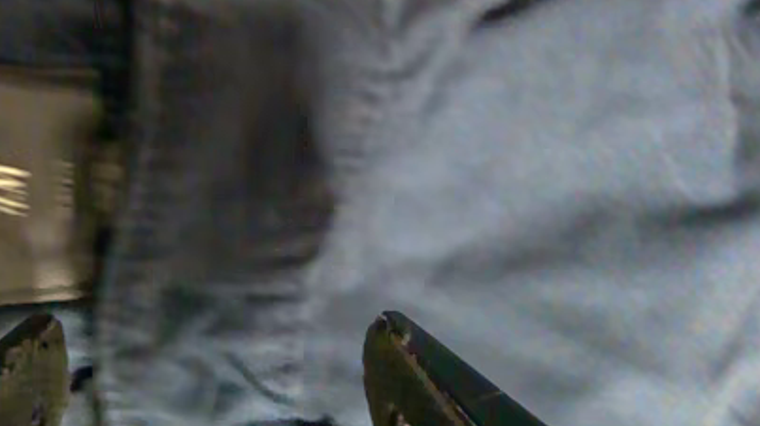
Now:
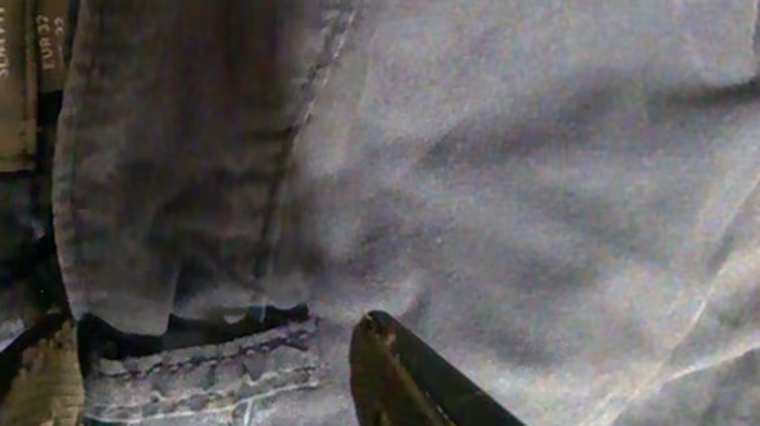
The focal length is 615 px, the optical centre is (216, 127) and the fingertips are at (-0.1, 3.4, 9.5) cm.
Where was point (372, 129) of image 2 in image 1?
[385, 252]
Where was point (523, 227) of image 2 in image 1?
[527, 340]
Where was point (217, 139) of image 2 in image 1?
[247, 266]
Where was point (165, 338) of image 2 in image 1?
out of view
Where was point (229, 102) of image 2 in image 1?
[256, 235]
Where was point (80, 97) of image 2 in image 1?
[129, 236]
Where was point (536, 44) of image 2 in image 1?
[529, 175]
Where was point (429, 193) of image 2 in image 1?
[440, 308]
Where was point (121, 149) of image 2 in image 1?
[163, 277]
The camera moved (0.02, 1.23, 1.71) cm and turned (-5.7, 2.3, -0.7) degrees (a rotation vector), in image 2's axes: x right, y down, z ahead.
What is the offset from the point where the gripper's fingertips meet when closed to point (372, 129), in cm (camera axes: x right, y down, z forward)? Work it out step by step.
In image 1: (385, 252)
Lens distortion: small
Without the rotation = (385, 252) rotated by (5.7, -2.3, 0.7) degrees = (355, 190)
Shift in y = 190 - 129 = 61 px
Pixels from centre = 190 - 127 = 63 px
Depth = (focal length * move down - pixels from centre * move ahead) / shift = (615 * 1.23 - 63 * 1.71) / 61 = (756.45 - 107.73) / 61 = 648.72 / 61 = 10.6 cm
Right of the camera = (x - centre x) * depth / focal length = (372 - 216) * 10.6 / 615 = 2.7 cm
Down from the camera = (y - centre y) * depth / focal length = (129 - 127) * 10.6 / 615 = 0.0 cm
Offset = (right, down, depth) - fingertips = (2.7, 0.0, 10.6) - (-0.1, 3.4, 9.5) = (2.8, -3.4, 1.1) cm
Between the fingers? no
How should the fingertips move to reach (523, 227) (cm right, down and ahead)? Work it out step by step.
In image 1: (527, 340)
Lens distortion: small
Without the rotation = (527, 340) rotated by (5.7, -2.3, 0.7) degrees = (486, 274)
Shift in y = 274 - 227 = 47 px
Pixels from centre = 274 - 127 = 147 px
Depth = (focal length * move down - pixels from centre * move ahead) / shift = (615 * 1.23 - 147 * 1.71) / 47 = (756.45 - 251.37) / 47 = 505.08 / 47 = 10.7 cm
Right of the camera = (x - centre x) * depth / focal length = (523 - 216) * 10.7 / 615 = 5.3 cm
Down from the camera = (y - centre y) * depth / focal length = (227 - 127) * 10.7 / 615 = 1.7 cm
Offset = (right, down, depth) - fingertips = (5.3, 1.7, 10.7) - (-0.1, 3.4, 9.5) = (5.4, -1.7, 1.2) cm
Between the fingers? no
